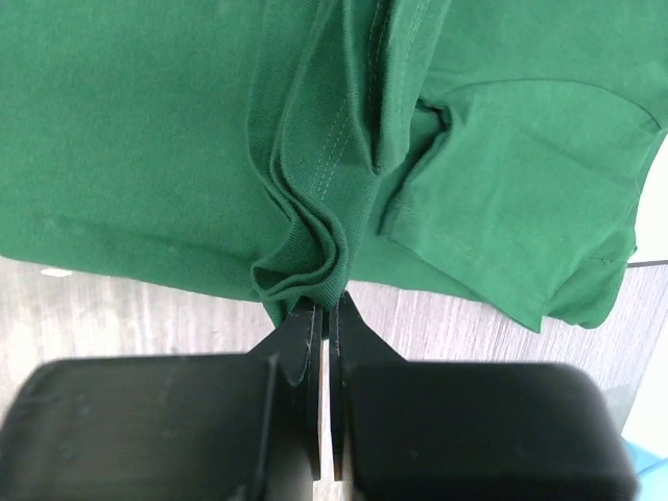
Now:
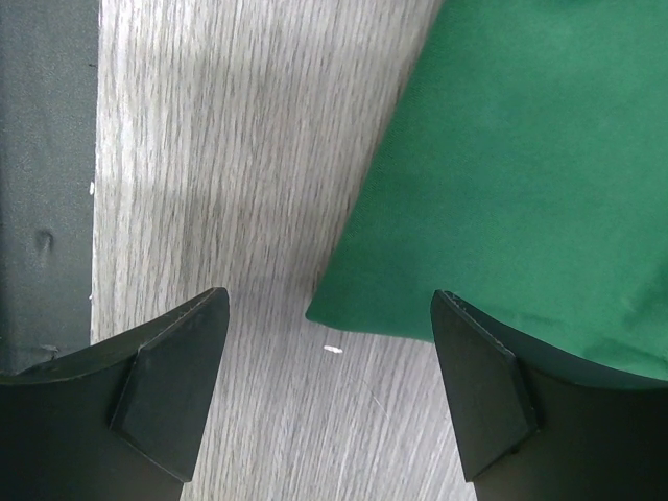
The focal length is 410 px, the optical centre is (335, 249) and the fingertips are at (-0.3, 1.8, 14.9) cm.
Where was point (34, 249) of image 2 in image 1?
out of view
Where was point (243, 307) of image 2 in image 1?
out of view
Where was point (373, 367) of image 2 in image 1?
[112, 289]
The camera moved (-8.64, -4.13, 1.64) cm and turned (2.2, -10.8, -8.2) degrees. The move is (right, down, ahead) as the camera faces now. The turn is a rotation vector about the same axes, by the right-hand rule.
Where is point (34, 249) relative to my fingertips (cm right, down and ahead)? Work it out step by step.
Match in image 1: out of view, so can't triangulate
Depth ~ 14.5 cm
Right of the camera ~ -10.8 cm
Down from the camera ~ 0.0 cm
Offset = (right, down, depth) - fingertips = (-10.8, 0.0, 14.5) - (-0.3, 1.8, 14.9) = (-10.5, -1.8, -0.4) cm
Between the fingers? no
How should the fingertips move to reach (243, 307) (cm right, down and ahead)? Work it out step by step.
Match in image 1: out of view, so can't triangulate
Depth ~ 16.4 cm
Right of the camera = (x - centre x) * depth / focal length = (243 - 335) * 16.4 / 410 = -3.7 cm
Down from the camera = (y - centre y) * depth / focal length = (307 - 249) * 16.4 / 410 = 2.3 cm
Offset = (right, down, depth) - fingertips = (-3.7, 2.3, 16.4) - (-0.3, 1.8, 14.9) = (-3.4, 0.5, 1.5) cm
Between the fingers? maybe
